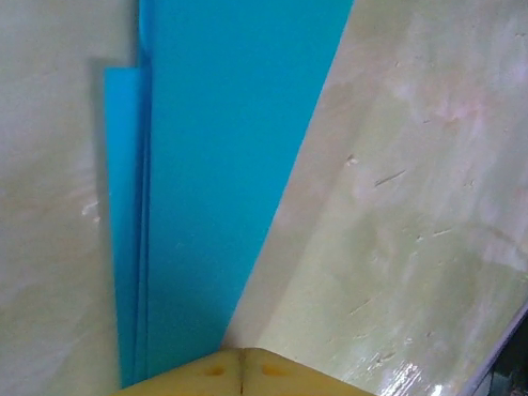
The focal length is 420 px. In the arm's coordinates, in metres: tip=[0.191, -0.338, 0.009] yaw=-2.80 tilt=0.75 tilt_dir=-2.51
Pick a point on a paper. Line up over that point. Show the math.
Paper: at (216, 149)
Where the gripper would land: (242, 344)
Offset right in the image: about -0.009 m
Offset up in the image: about 0.046 m
Image right, in the arm's axes = (cos(yaw), sin(yaw)) = (cos(-2.80), sin(-2.80)) = (-0.942, -0.335)
Image up, in the arm's axes = (-sin(yaw), cos(yaw)) = (0.335, -0.942)
Move = offset right * image right + offset up * image up = -0.009 * (-0.942, -0.335) + 0.046 * (0.335, -0.942) = (0.024, -0.040) m
Target = tip + move = (0.191, -0.338) + (0.024, -0.040) = (0.215, -0.378) m
Distance to move = sqrt(0.024^2 + (-0.040)^2) = 0.047 m
Lined up to begin with (within 0.02 m)? 0.047 >= 0.02, so no
